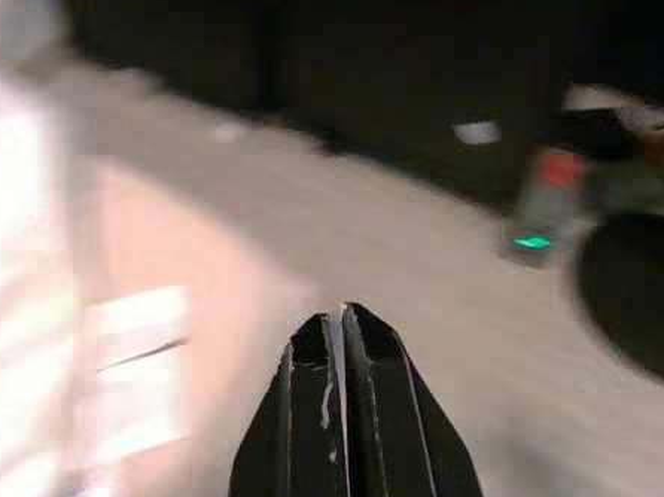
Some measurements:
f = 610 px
What's the straight distance from the spot at pixel <506, 271> over to the spot at pixel <204, 310>?
A. 1512 millimetres B. 702 millimetres C. 326 millimetres D. 151 millimetres
B.
How far does the camera sit from the green light @ <533, 244>?
A. 1345 millimetres B. 673 millimetres C. 951 millimetres D. 476 millimetres
C.
Is it the spot at pixel <355, 329> or the spot at pixel <163, 222> that's closer to the camera?
A. the spot at pixel <163, 222> B. the spot at pixel <355, 329>
B.
For this image, determine the depth of the spot at pixel <545, 237>.
A. 3560 millimetres B. 932 millimetres C. 1821 millimetres
B.
How far from the camera would you say the spot at pixel <163, 281> is?
A. 704 millimetres B. 1293 millimetres C. 384 millimetres
C.
Please compute the straight-line distance between the spot at pixel <355, 329> and the green light @ <533, 244>.
A. 319 millimetres B. 538 millimetres C. 907 millimetres D. 1529 millimetres
C.
